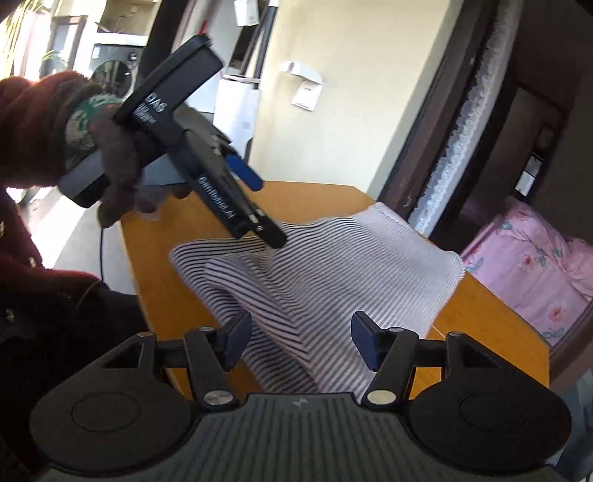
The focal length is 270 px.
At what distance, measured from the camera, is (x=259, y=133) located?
102.3cm

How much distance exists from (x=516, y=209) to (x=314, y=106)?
1009 mm

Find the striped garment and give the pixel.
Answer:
(318, 282)

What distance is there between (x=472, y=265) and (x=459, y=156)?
572mm

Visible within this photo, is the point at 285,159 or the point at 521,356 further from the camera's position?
the point at 285,159

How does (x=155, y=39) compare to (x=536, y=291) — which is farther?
(x=155, y=39)

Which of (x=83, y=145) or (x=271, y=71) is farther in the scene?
(x=271, y=71)

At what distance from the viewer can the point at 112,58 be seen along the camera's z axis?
5.992ft

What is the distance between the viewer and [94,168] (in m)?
0.171

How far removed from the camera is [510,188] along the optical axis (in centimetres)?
324.8

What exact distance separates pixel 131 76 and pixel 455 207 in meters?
4.192

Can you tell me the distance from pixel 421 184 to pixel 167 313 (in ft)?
2.942

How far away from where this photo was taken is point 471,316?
341mm

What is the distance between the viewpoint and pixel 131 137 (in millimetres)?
165

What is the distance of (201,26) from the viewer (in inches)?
94.59

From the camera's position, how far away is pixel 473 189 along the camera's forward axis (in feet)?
10.632

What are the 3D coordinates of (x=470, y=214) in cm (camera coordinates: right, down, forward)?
(249.8, -54.0, 350.5)

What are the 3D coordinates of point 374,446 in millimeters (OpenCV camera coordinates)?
(13, 35, 40)
